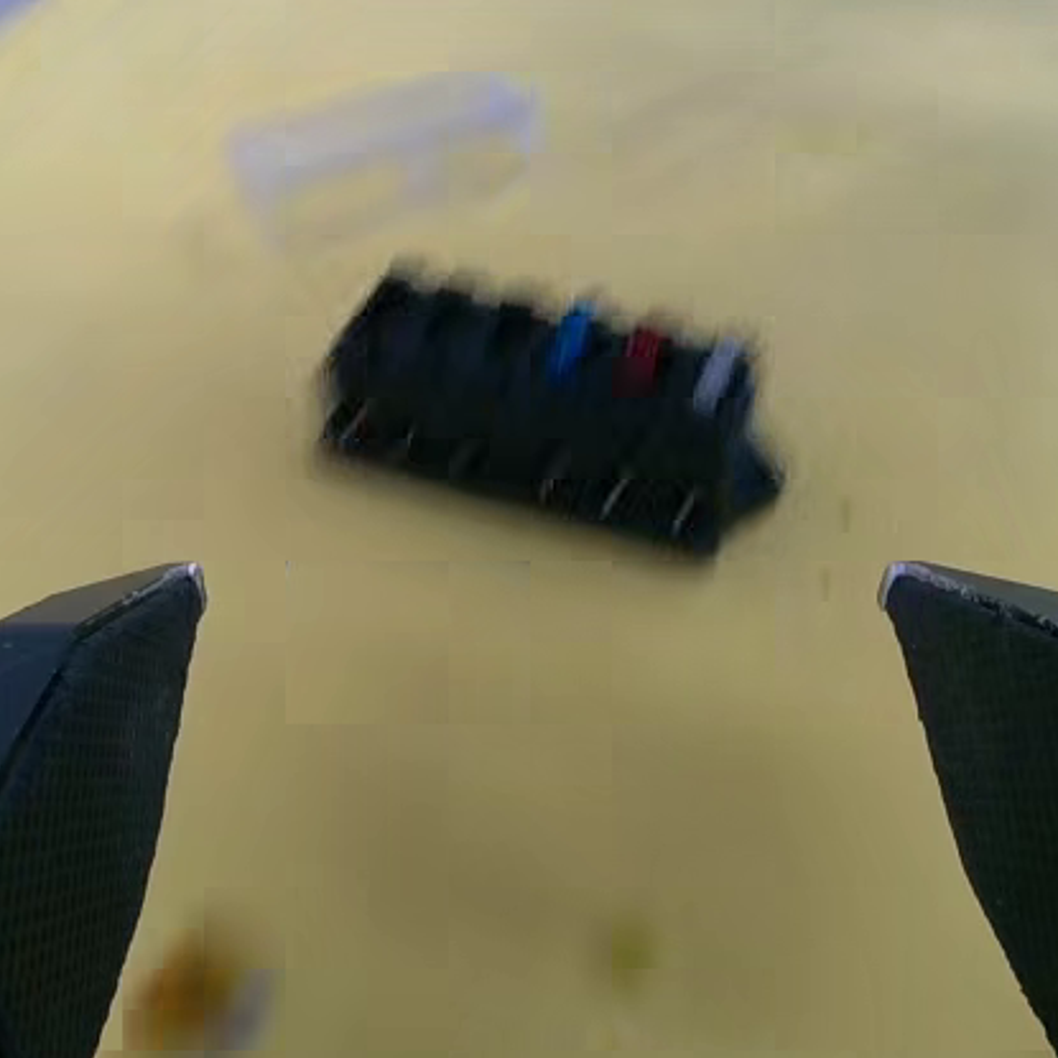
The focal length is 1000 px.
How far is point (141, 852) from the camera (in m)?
0.084
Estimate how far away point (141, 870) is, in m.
0.085
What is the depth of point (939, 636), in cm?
8.9
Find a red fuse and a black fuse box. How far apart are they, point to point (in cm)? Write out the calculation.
Red fuse: at (638, 368), depth ≈ 21.0 cm
Black fuse box: at (582, 416), depth ≈ 20.6 cm
Offset in the image plane ≈ 1.6 cm
Depth offset = 21.0 − 20.6 = 0.4 cm
Distance = √(offset in the image plane² + depth offset²) = √(1.6² + 0.4²) = 1.6 cm
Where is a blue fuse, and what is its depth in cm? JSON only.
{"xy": [569, 340], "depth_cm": 21.6}
